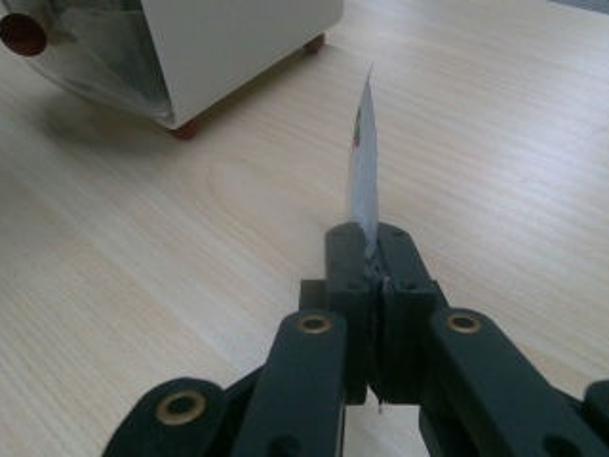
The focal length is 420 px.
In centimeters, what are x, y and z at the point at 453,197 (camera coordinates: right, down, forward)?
(7.0, -1.5, 19.0)

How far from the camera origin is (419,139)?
0.720 feet

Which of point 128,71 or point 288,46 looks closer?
point 128,71

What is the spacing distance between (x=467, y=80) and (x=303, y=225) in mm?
161

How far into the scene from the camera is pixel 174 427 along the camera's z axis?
5.3cm

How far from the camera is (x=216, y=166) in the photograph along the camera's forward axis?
0.688ft

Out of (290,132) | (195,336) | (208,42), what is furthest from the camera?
(290,132)

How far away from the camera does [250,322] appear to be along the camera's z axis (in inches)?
5.95

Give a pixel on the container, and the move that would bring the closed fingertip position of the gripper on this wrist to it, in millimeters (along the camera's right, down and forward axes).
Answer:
[229,42], offset (-51, -98, 94)

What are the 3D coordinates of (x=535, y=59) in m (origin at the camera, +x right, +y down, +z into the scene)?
(0.160, -0.116, 0.276)

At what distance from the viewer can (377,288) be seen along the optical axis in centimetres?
8.6

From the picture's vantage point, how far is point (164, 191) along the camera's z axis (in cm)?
19.9

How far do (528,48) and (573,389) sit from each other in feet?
0.827

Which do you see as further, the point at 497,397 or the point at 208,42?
the point at 208,42

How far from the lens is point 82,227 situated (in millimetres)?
185

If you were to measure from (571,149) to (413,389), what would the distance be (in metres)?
0.194

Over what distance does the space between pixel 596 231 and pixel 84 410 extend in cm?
20.9

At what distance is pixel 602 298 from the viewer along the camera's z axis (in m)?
0.152
